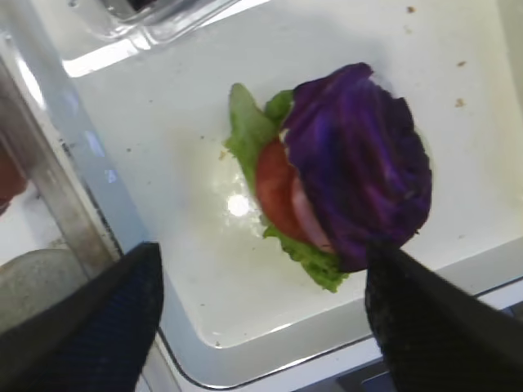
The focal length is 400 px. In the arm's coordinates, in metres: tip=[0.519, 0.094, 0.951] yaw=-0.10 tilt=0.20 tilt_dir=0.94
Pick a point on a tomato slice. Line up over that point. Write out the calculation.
Tomato slice: pixel (274, 190)
Going straight down, the gripper lands at: (241, 186)
Error right in the picture ≈ 0.014 m
Error up in the picture ≈ 0.005 m
Picture right, in the arm's axes = (cos(yaw), sin(yaw)) = (cos(-0.10), sin(-0.10)) = (0.995, -0.100)
Picture up, in the arm's axes = (-sin(yaw), cos(yaw)) = (0.100, 0.995)
Move = error right × picture right + error up × picture up = 0.014 × (0.995, -0.100) + 0.005 × (0.100, 0.995) = (0.014, 0.004) m
Target = tip + move = (0.519, 0.094) + (0.014, 0.004) = (0.533, 0.098) m
Length of the move = √(0.014² + 0.004²) = 0.015 m
Lined up before moving (within 0.02 m)? 0.015 < 0.02, so yes
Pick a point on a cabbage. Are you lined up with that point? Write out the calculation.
Cabbage: pixel (359, 163)
Going straight down, the gripper lands at: (241, 186)
Error right in the picture ≈ 0.050 m
Error up in the picture ≈ 0.021 m
Picture right, in the arm's axes = (cos(yaw), sin(yaw)) = (cos(-0.10), sin(-0.10)) = (0.995, -0.100)
Picture up, in the arm's axes = (-sin(yaw), cos(yaw)) = (0.100, 0.995)
Move = error right × picture right + error up × picture up = 0.050 × (0.995, -0.100) + 0.021 × (0.100, 0.995) = (0.052, 0.016) m
Target = tip + move = (0.519, 0.094) + (0.052, 0.016) = (0.571, 0.110) m
Length of the move = √(0.052² + 0.016²) = 0.054 m
Lined up (within 0.02 m)? 0.054 ≥ 0.02, so no
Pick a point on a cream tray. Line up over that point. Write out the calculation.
Cream tray: pixel (205, 270)
Going straight down, the gripper lands at: (241, 186)
Error right in the picture ≈ -0.023 m
Error up in the picture ≈ -0.054 m
Picture right, in the arm's axes = (cos(yaw), sin(yaw)) = (cos(-0.10), sin(-0.10)) = (0.995, -0.100)
Picture up, in the arm's axes = (-sin(yaw), cos(yaw)) = (0.100, 0.995)
Move = error right × picture right + error up × picture up = -0.023 × (0.995, -0.100) + (-0.054) × (0.100, 0.995) = (-0.028, -0.051) m
Target = tip + move = (0.519, 0.094) + (-0.028, -0.051) = (0.491, 0.043) m
Length of the move = √((-0.028)² + (-0.051)²) = 0.058 m
Lined up before moving (within 0.02 m)? 0.058 ≥ 0.02, so no
